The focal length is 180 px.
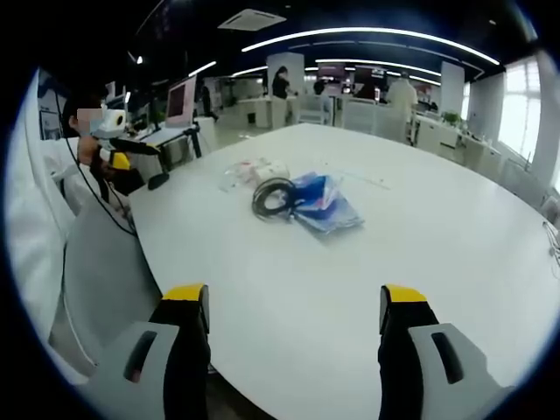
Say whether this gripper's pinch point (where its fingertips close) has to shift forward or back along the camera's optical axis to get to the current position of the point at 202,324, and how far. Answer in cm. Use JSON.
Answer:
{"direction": "back", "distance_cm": 5.3}

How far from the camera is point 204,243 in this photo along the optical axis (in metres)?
0.342

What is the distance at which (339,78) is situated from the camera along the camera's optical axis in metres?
2.865

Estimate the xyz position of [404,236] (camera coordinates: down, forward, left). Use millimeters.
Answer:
(67, 334, -243)

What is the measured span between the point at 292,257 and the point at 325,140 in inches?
28.05

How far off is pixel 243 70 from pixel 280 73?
7.162 ft

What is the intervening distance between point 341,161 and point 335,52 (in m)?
5.323

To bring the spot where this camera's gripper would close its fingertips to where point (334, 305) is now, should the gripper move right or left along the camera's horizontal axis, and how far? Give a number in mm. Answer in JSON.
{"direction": "right", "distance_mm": 54}

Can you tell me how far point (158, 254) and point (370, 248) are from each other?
43.1 cm

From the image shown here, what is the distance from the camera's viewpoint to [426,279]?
9.59 inches

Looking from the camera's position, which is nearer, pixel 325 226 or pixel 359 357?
pixel 359 357

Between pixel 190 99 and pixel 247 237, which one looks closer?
pixel 247 237

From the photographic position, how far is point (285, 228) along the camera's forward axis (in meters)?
0.376

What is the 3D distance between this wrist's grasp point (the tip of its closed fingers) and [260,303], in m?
0.157

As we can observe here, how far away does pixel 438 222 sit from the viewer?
0.357 meters

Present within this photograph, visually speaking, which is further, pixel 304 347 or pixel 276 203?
pixel 276 203

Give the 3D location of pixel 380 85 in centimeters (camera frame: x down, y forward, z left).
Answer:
(-214.5, 252.2, -161.9)

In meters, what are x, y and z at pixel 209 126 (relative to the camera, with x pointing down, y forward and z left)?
(-0.973, 1.999, 0.994)

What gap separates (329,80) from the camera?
9.821 ft

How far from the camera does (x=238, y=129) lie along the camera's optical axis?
438.6 centimetres

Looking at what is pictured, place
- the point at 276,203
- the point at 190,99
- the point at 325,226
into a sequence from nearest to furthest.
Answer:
the point at 325,226 → the point at 276,203 → the point at 190,99

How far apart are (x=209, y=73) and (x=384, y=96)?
15.787 feet

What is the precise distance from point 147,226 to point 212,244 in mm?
229

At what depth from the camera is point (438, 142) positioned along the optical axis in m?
2.090

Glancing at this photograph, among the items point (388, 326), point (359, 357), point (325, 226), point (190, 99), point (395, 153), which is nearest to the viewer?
point (388, 326)

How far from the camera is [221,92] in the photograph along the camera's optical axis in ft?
14.872

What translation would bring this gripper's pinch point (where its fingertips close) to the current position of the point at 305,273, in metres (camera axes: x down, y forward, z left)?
(0.056, 0.159, -0.015)
